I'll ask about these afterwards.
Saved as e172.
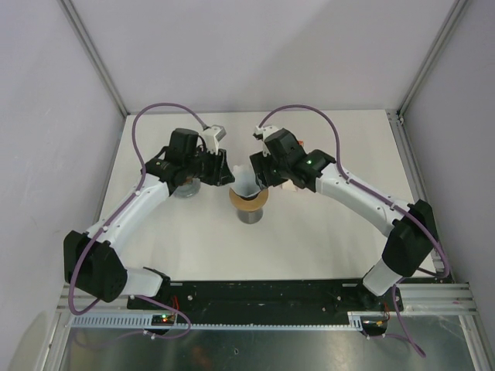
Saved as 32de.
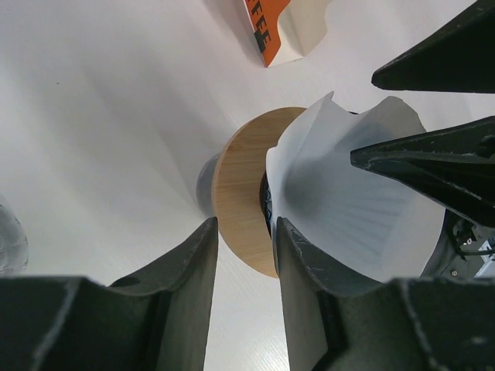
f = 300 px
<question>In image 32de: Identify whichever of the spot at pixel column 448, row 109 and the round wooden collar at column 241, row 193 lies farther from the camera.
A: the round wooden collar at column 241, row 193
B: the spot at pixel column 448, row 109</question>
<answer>B</answer>
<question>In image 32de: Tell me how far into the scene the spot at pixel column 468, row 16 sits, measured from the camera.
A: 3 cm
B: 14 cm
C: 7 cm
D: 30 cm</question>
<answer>B</answer>
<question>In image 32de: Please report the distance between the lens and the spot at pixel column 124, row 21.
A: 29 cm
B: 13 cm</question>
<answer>A</answer>
